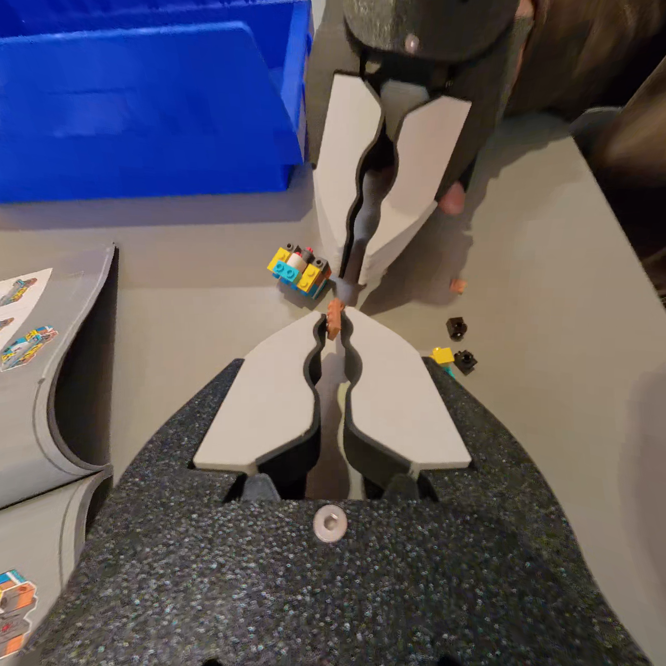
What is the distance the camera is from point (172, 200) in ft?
0.777

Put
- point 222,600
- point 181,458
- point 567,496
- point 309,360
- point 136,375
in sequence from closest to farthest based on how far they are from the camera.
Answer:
point 222,600
point 181,458
point 309,360
point 567,496
point 136,375

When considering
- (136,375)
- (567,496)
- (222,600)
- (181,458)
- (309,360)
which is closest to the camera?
(222,600)

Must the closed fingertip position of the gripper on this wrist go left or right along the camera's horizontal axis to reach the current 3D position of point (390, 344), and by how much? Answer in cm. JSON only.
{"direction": "right", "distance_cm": 2.2}

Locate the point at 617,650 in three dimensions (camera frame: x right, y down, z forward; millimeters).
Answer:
(40, 45, 40)

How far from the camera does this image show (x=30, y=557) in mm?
119

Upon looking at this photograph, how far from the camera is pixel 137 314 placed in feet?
0.634

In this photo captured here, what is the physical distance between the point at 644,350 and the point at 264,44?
40.9 centimetres

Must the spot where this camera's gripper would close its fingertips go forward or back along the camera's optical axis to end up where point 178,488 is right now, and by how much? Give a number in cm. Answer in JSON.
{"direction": "back", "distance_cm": 8.6}

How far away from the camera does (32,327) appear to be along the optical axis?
171mm

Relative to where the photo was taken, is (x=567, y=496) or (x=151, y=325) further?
(x=151, y=325)

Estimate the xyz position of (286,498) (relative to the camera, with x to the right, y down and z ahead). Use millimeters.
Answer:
(-24, 85, 143)

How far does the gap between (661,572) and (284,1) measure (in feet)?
1.528

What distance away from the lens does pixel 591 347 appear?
166 mm

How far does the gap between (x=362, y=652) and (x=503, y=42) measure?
0.632 ft

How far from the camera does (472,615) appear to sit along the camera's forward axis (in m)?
0.040

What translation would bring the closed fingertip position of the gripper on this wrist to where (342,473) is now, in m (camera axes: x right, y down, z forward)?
(0.006, 0.083, 0.002)

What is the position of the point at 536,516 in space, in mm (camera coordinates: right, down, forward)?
(39, 36, 54)

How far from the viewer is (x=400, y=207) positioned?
13.8cm

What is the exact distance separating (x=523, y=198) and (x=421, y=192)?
0.135 m

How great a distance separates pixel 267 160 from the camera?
0.200 m

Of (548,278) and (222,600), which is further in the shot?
(548,278)

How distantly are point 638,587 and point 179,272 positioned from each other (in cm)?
30.4

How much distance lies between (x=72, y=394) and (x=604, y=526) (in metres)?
0.296

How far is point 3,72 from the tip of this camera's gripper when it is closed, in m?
0.221

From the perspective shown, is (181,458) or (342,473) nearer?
(181,458)

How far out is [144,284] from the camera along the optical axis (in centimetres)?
20.3
